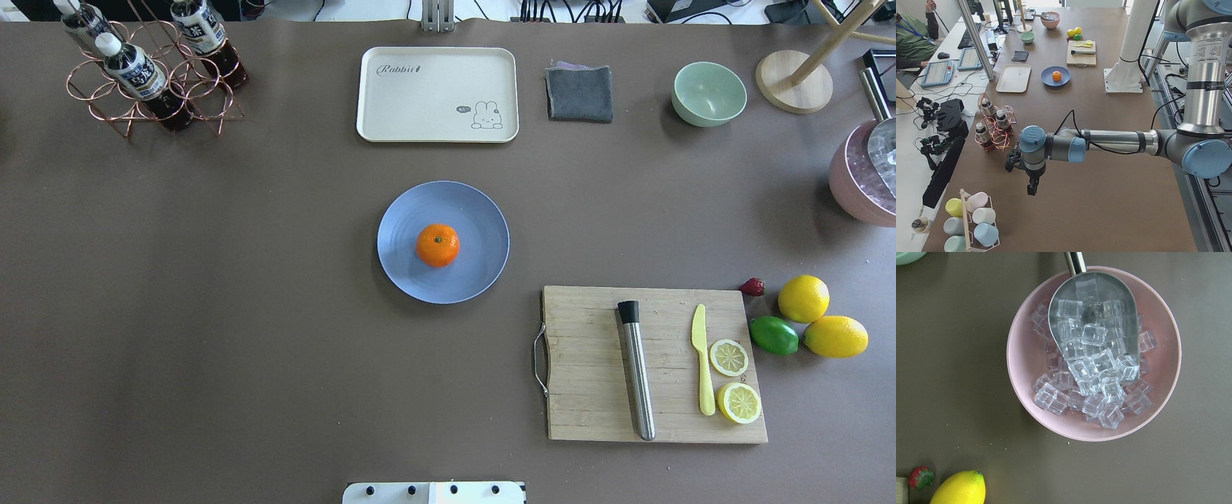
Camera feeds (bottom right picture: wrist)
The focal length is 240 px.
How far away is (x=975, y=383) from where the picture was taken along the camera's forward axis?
37.4 centimetres

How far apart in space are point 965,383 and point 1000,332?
0.095m

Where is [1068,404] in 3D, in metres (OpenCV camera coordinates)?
(0.005, 0.036, 0.316)

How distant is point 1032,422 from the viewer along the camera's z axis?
1.235 ft

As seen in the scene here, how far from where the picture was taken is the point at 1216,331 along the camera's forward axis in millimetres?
373

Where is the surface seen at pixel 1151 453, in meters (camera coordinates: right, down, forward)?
(0.136, 0.120, 0.379)

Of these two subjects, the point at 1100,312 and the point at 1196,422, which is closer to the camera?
the point at 1100,312

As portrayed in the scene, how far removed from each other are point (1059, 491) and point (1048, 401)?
0.541ft

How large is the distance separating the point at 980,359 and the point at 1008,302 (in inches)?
3.87

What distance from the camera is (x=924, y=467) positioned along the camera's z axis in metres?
0.368

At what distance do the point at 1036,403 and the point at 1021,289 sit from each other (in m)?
0.182

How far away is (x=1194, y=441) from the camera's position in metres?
0.379

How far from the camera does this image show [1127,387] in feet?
1.015

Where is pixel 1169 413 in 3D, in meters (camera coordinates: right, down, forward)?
(0.163, 0.055, 0.377)

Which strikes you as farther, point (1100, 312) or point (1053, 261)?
point (1053, 261)

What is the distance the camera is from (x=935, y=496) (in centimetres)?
33.5

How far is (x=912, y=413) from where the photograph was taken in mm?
374

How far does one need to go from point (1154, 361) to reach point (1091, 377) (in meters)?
0.098

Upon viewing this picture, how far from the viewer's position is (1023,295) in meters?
0.370

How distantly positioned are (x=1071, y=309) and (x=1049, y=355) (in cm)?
8.9

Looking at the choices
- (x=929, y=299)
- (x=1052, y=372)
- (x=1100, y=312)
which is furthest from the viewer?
(x=929, y=299)

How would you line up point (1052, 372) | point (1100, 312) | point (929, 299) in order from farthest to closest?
point (929, 299) → point (1052, 372) → point (1100, 312)

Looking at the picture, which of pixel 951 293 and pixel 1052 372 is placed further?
pixel 951 293
